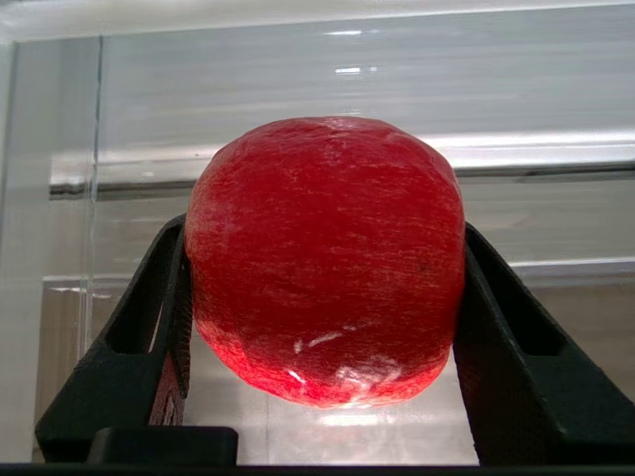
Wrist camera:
Give me the depth of the spot at pixel 466,152. Reply in plain English. Looking through the camera, the spot at pixel 466,152 is about 11.2 inches away.
Camera distance of the spot at pixel 1,22? Reply in plain English. By my estimate, the spot at pixel 1,22 is 7.6 inches from the camera.
Tell me the distance from the viewpoint to the spot at pixel 186,162. Reply in plain English. From the viewpoint of this photo, the spot at pixel 186,162 is 11.4 inches away.
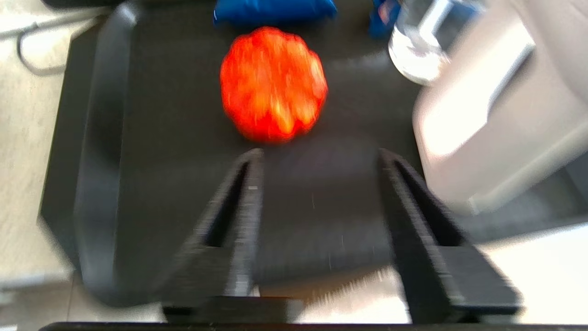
Give me the depth of the spot at pixel 430,41. Reply in plain English. Looking through the camera, the spot at pixel 430,41 is about 11.4 inches away.
Camera distance of the spot at pixel 462,201? Reply in plain English. By my estimate, the spot at pixel 462,201 is 8.4 inches from the camera.
Tell me the distance from the viewpoint to the spot at pixel 253,122. Reply in plain English. From the viewpoint of this photo, the spot at pixel 253,122 is 8.6 inches away.
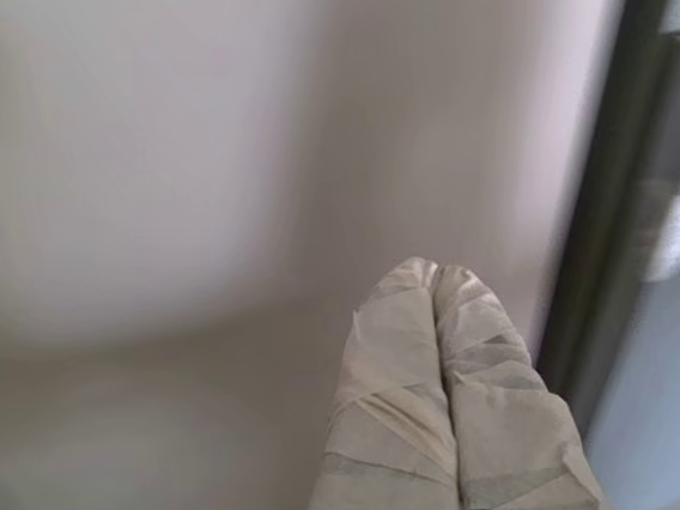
Give me the depth of the cabinet seen at 14,193. Reply in plain English. Looking through the camera, the cabinet seen at 14,193 is about 18.2 inches away.
Camera distance of the spot at pixel 317,67? Reply in plain English. By my estimate, the spot at pixel 317,67 is 19.2 inches from the camera.
Tell me the distance from the viewpoint to the spot at pixel 406,48. Reply in plain English. From the viewpoint of this photo, the spot at pixel 406,48 is 19.8 inches away.
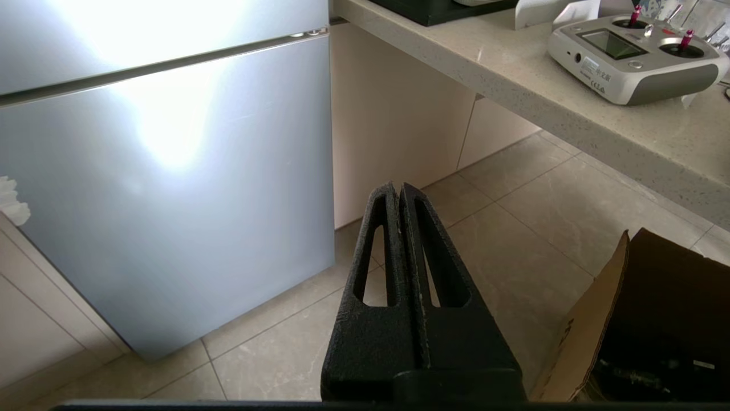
Give me the depth of the spot at pixel 685,34. Reply in plain English. Looking through the camera, the spot at pixel 685,34 is about 18.6 inches away.
Camera distance of the spot at pixel 481,275? Reply in plain English. By my estimate, the spot at pixel 481,275 is 51.8 inches from the camera.
